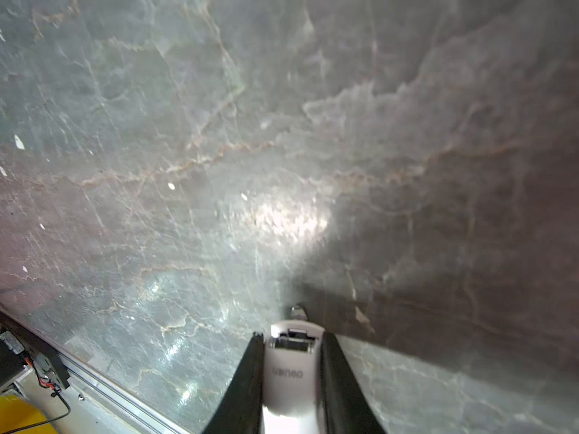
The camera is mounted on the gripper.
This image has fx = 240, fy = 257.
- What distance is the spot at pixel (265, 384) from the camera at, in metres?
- Looks like 0.075 m.
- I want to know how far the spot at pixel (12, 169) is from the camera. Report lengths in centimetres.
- Somewhere near 16.8 cm.
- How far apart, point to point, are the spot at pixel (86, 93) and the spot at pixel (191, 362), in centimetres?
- Best guess: 16.1 cm.
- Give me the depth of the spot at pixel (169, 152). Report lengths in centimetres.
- It's 10.2 cm away.
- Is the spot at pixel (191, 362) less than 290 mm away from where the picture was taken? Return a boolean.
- True
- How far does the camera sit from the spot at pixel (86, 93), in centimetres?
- Estimated at 10.8 cm.
